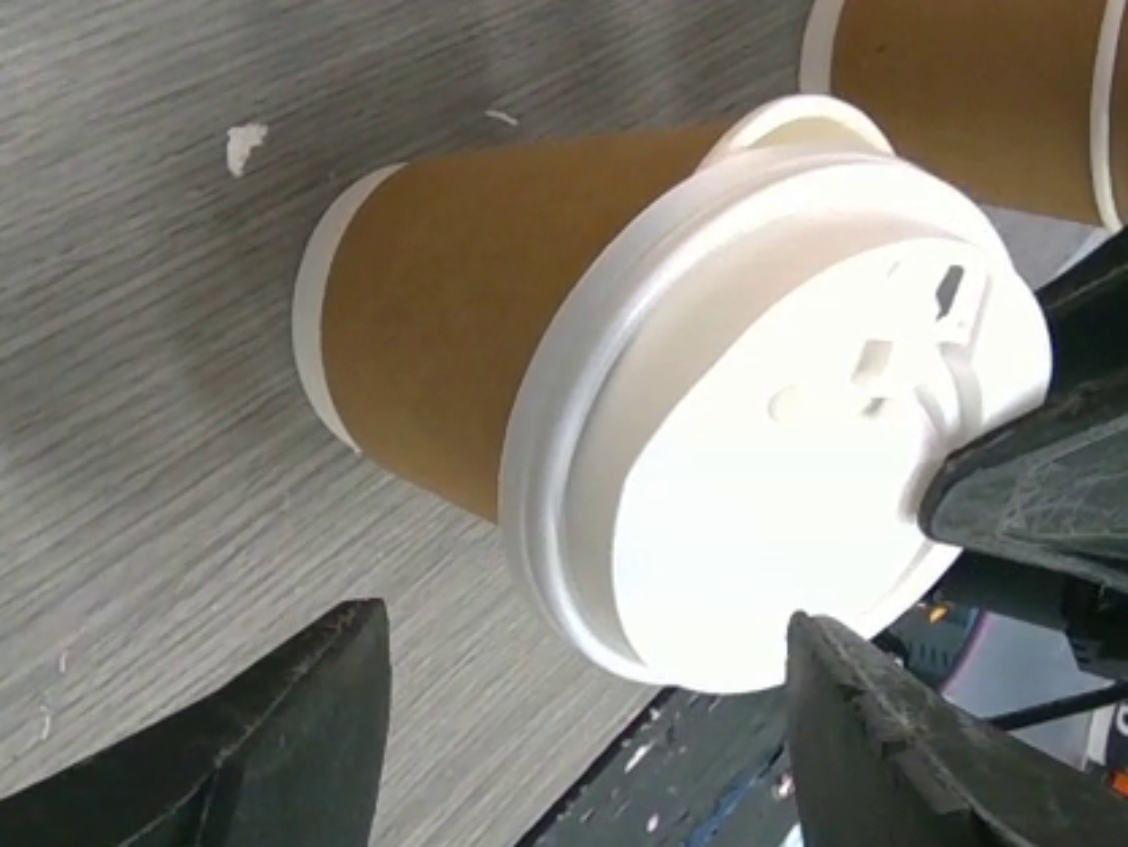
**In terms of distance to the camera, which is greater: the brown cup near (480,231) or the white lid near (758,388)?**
brown cup

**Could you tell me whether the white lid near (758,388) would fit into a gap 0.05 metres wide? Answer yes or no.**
No

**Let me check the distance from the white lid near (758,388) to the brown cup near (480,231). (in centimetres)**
5.6

